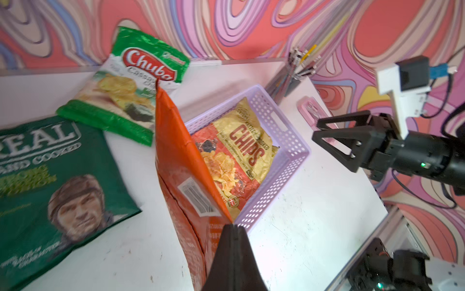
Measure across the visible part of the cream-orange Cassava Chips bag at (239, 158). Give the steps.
Physical size ≈ 20.4 cm
Opposite edges: (215, 120), (258, 187)
Size in the image = sqrt((258 - 215)^2 + (187 - 120)^2) = 80 px
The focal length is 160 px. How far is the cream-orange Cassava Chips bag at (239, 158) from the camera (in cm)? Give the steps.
Depth = focal length * physical size / size in the image = 160 * 20.4 / 80 = 40.8 cm
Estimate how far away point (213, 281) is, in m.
0.059
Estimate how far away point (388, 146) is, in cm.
21.6
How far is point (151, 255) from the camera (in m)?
0.320
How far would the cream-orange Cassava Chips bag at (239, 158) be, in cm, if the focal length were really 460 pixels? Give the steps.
Depth = focal length * physical size / size in the image = 460 * 20.4 / 80 = 117.3 cm
